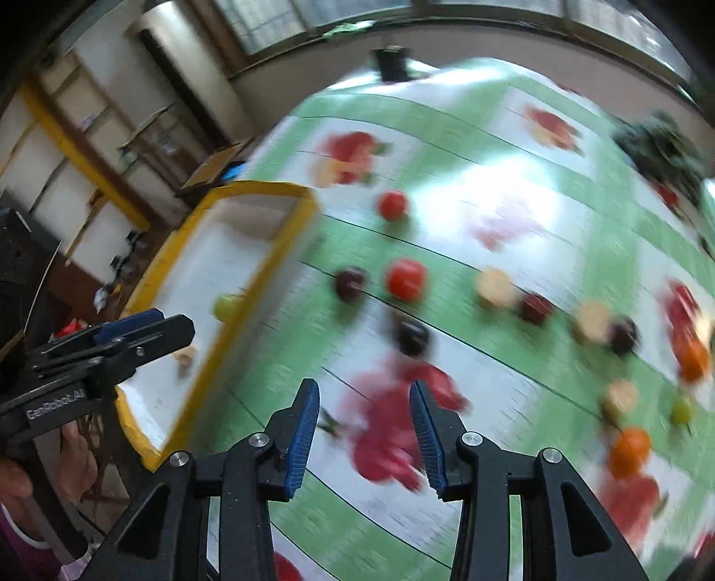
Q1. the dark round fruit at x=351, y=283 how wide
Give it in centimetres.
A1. 2.5cm

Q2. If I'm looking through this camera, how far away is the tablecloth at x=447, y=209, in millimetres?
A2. 233mm

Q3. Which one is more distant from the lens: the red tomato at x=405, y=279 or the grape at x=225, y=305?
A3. the grape

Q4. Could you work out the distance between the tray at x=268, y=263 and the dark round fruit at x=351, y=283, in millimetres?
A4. 67mm

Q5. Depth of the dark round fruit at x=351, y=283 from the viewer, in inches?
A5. 8.2in

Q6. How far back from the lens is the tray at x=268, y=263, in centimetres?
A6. 20.6cm

